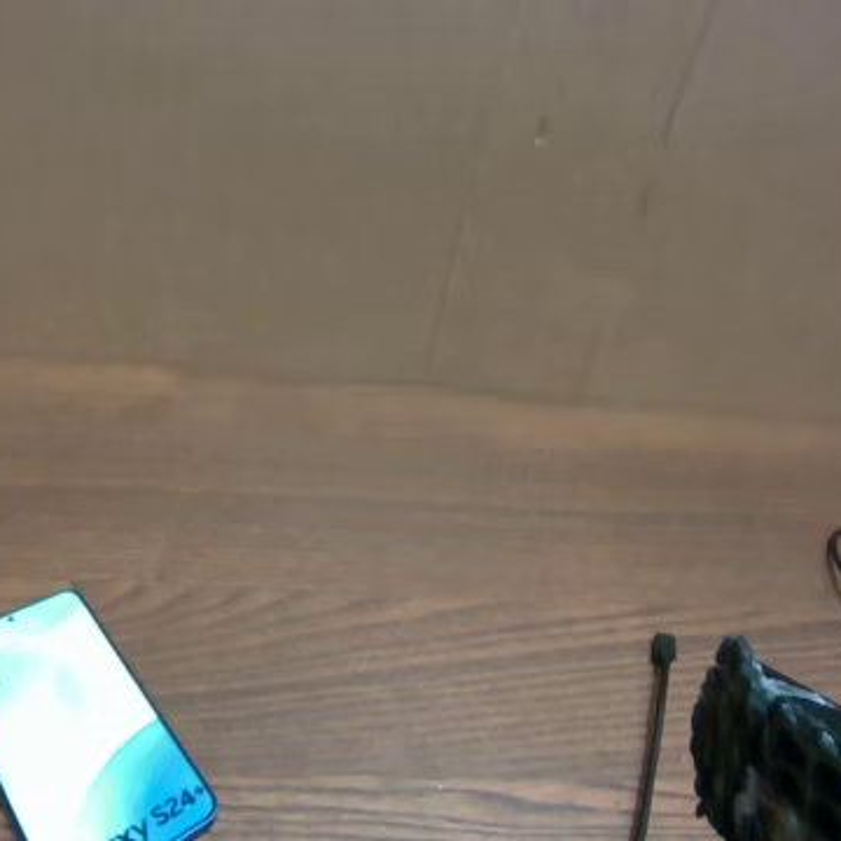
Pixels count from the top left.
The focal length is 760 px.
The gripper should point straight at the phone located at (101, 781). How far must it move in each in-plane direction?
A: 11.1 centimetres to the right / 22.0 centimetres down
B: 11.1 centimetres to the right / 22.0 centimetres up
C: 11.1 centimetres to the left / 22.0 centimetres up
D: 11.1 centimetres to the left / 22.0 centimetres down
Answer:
D
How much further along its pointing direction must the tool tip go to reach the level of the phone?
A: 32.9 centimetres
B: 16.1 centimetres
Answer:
B
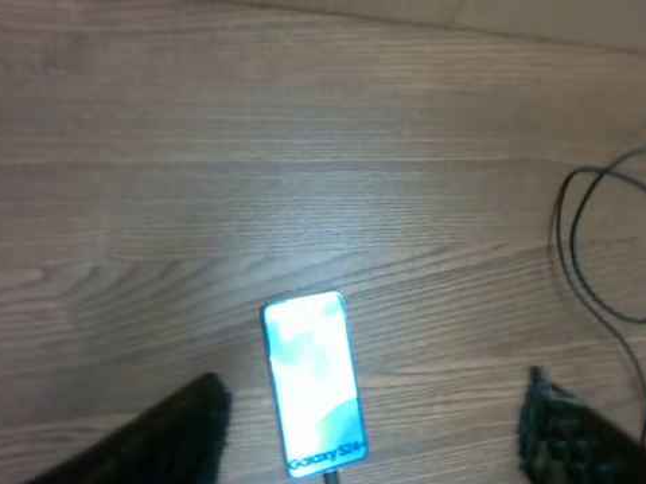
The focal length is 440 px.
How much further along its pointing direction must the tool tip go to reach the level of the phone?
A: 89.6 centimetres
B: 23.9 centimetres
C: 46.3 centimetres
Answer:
B
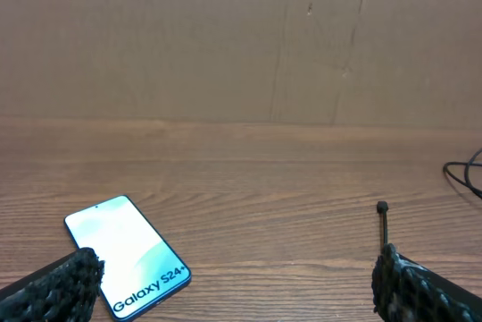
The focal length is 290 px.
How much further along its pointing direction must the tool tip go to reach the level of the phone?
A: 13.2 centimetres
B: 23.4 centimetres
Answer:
A
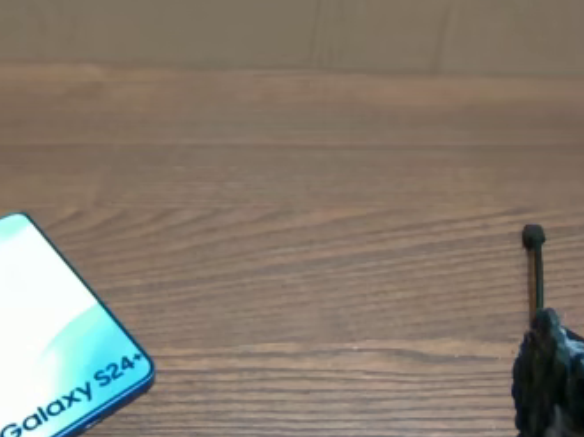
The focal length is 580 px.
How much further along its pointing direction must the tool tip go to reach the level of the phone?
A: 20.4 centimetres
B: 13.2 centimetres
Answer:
B
